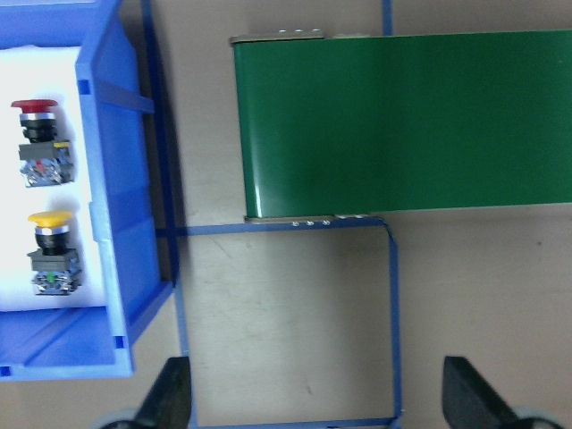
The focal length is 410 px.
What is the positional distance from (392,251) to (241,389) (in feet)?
0.77

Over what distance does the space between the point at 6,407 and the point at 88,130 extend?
0.39 meters

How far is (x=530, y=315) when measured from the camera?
1.537ft

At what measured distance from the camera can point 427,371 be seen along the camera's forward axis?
478 millimetres

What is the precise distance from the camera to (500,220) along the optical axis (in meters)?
0.45

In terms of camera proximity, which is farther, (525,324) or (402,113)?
(525,324)

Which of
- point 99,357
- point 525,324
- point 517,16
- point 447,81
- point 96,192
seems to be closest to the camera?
point 96,192

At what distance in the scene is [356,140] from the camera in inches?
14.47

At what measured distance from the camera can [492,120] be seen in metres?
0.37

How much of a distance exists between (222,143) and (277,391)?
29.0 centimetres

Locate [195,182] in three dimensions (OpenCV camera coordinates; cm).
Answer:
(-9.9, -3.6, 44.0)

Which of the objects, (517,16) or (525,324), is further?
(525,324)

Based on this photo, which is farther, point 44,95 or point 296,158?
point 44,95

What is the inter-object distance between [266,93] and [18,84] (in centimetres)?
24.2

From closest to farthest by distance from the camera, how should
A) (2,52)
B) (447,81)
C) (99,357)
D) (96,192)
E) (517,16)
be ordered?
1. (96,192)
2. (99,357)
3. (447,81)
4. (2,52)
5. (517,16)

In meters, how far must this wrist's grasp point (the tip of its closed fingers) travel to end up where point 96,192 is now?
0.22

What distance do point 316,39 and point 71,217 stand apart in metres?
0.29

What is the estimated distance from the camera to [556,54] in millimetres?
357

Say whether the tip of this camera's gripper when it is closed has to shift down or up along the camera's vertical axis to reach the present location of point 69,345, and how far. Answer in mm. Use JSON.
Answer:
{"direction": "down", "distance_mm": 54}

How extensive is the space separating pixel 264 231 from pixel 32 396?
0.33 m

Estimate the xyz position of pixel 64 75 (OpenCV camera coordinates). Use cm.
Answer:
(-21.2, -13.4, 39.2)

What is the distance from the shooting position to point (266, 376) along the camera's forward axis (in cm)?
47.8

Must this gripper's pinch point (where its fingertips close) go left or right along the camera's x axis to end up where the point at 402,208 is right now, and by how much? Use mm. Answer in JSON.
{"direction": "right", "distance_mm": 91}

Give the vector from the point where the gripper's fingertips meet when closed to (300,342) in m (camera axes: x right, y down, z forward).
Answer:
(0.002, 0.086, 0.311)

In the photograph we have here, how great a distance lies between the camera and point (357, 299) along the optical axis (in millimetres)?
464

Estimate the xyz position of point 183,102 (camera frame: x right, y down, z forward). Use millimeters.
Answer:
(-108, -117, 426)

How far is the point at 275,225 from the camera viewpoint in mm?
449
